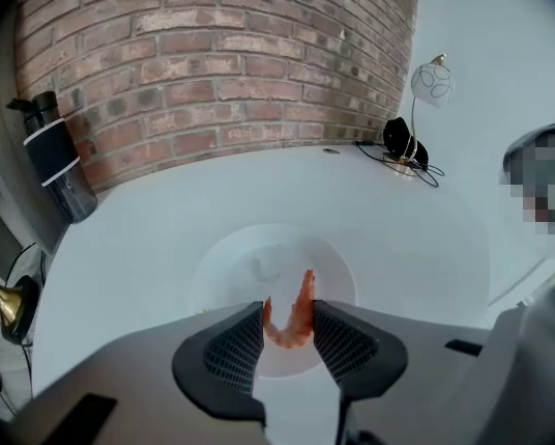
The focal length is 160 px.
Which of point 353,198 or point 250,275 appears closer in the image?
point 250,275

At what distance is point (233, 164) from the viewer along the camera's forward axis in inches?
14.22

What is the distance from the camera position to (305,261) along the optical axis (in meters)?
0.162

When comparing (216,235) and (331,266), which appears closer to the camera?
(331,266)

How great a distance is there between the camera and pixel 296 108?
40.9 cm

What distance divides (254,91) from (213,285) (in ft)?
1.425

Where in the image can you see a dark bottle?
(56,163)

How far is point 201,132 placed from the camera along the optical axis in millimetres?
337

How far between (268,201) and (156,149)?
0.311 m

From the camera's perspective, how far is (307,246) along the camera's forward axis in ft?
0.570

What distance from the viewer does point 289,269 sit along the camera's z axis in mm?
156

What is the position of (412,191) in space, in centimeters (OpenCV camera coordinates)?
(35.2, -8.5, 32.6)

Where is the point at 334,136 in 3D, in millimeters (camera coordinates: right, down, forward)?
(218, -336, 543)

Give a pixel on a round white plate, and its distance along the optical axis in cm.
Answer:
[269,260], 16.2 cm

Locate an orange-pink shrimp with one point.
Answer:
(291, 316)

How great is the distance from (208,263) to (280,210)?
0.418 ft

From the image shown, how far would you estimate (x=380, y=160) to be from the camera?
468 mm

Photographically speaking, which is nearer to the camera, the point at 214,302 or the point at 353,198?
the point at 214,302

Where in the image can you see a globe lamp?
(429,84)

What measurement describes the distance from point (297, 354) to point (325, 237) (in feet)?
0.452

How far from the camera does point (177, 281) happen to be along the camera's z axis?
0.462 feet
